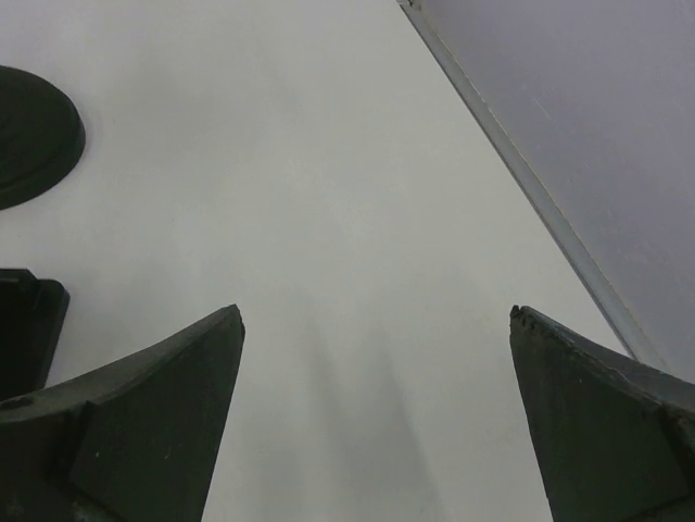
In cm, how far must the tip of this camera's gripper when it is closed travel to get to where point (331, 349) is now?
10.7

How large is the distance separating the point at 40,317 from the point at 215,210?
105 mm

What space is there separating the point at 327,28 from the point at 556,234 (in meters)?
0.267

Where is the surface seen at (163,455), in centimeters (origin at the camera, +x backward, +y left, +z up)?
(-9.7, 3.7, -3.9)

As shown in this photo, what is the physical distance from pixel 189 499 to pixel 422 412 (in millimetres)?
150

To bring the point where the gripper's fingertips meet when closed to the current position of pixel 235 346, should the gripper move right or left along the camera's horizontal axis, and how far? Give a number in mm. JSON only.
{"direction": "left", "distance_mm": 42}

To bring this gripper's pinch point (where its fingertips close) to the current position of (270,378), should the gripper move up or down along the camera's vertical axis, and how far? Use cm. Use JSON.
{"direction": "down", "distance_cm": 4.2}

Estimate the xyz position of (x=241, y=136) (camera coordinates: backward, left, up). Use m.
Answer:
(-0.328, 0.072, 0.085)

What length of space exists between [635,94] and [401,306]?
0.724 ft

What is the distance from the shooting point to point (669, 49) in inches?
11.05

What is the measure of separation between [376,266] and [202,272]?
10.0cm

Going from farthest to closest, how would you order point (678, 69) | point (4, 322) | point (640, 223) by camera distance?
1. point (640, 223)
2. point (678, 69)
3. point (4, 322)

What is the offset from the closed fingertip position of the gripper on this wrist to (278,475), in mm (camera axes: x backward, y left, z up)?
(-64, 40, -79)

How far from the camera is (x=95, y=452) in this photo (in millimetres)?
75

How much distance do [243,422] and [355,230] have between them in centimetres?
13.3

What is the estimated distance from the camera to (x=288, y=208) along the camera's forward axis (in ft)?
0.982

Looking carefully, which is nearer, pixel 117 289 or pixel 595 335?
pixel 117 289

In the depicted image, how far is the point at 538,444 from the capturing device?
12.1 centimetres

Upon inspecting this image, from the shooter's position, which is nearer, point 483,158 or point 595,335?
point 595,335

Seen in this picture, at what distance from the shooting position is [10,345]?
224 millimetres

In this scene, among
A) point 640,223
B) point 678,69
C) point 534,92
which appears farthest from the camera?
point 534,92

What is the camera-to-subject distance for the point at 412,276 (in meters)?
0.285

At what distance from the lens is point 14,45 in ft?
1.124

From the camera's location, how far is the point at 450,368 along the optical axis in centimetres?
25.5

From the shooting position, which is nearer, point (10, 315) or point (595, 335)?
point (10, 315)

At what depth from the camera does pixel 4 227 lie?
0.863 ft

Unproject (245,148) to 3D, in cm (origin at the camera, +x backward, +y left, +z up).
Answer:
(-32.3, 6.8, 7.6)
